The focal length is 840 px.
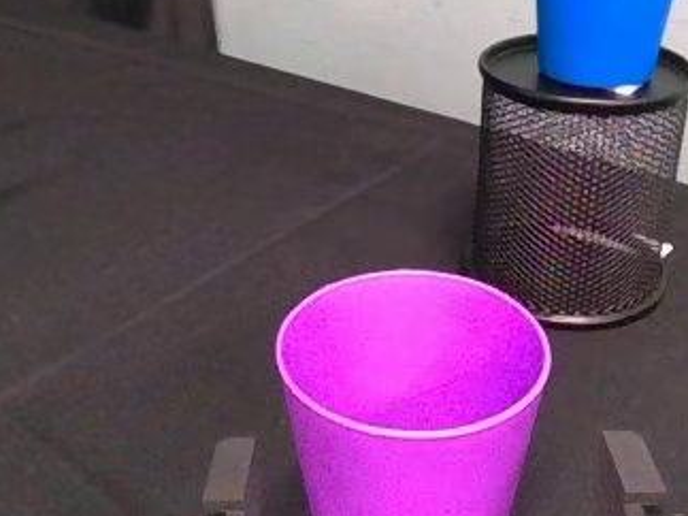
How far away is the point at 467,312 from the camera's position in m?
0.221

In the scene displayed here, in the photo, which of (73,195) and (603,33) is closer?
(603,33)

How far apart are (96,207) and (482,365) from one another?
278 mm

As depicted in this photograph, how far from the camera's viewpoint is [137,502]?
266 millimetres

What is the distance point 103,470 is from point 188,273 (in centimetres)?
12.1

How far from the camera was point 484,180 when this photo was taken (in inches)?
13.49

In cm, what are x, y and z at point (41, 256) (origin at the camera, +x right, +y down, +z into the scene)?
(-14.1, -0.1, 39.6)

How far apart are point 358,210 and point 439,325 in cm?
21.3

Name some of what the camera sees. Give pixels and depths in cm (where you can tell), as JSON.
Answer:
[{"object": "purple cup", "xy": [416, 450], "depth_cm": 16.7}, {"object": "black wire-mesh pen holder", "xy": [582, 182]}]

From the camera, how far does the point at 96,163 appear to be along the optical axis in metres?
0.488

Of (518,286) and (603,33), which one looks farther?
(518,286)

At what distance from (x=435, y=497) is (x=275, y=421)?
0.129 m

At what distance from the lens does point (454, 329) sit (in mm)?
224

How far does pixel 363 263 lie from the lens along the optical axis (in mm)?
389

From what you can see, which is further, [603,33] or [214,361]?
[214,361]

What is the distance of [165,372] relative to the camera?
12.64 inches

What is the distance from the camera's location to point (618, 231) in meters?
0.320

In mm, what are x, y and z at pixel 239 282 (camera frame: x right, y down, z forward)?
(-46, 10, 376)
